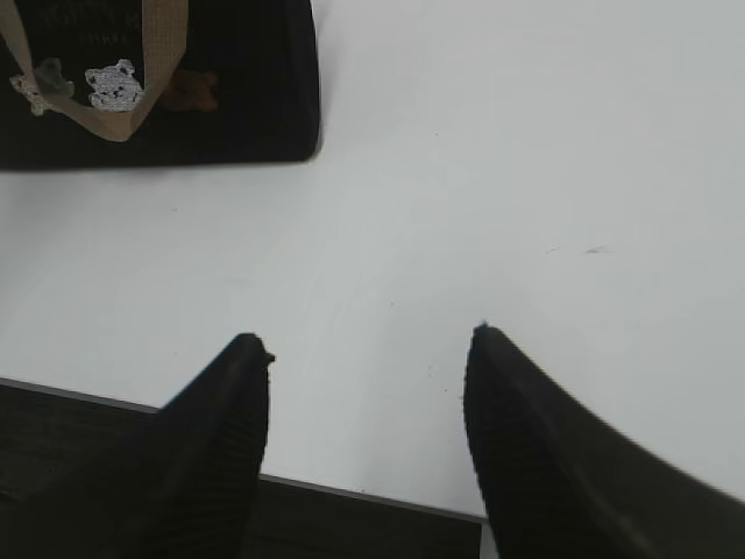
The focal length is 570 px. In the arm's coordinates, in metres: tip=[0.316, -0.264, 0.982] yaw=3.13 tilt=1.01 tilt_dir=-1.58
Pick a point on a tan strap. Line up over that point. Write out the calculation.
Tan strap: at (118, 117)
Going straight down, the gripper lands at: (368, 536)
Error right in the picture ≈ -0.165 m
Error up in the picture ≈ 0.250 m
Picture right, in the arm's axes = (cos(yaw), sin(yaw)) = (cos(3.13), sin(3.13)) = (-1.000, 0.012)
Picture up, in the arm's axes = (-sin(yaw), cos(yaw)) = (-0.012, -1.000)
Move = error right × picture right + error up × picture up = -0.165 × (-1.000, 0.012) + 0.250 × (-0.012, -1.000) = (0.162, -0.252) m
Goal = tip + move = (0.316, -0.264) + (0.162, -0.252) = (0.478, -0.516) m
Length of the move = √(0.162² + (-0.252)²) = 0.300 m
Lined up before the move (within 0.02 m)? 0.300 ≥ 0.02, so no
